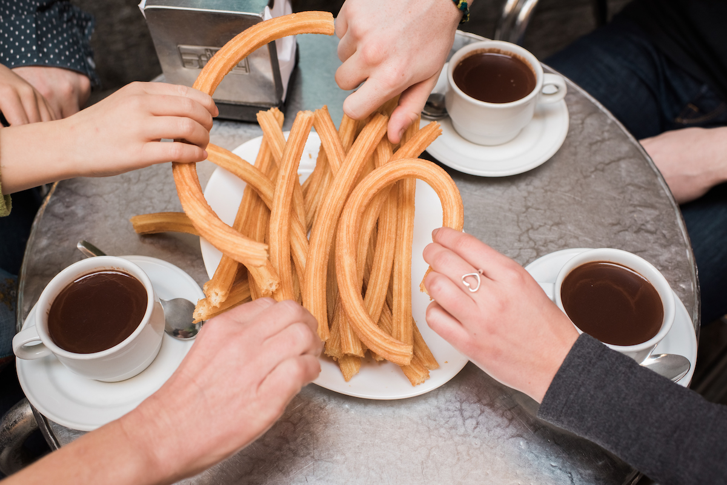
Operator: How far off is the white coffee cup at (111,356) from whoever took this picture? [mm] A rough figure will do.
Robot: 437
Operator: From the camera, how far is the large churro loop at (208,86)? [mm] A rough figure will do.
Robot: 497
Operator: Depth to the plate of churros at (323,229), please. [mm] A rough figure will do.
Robot: 490
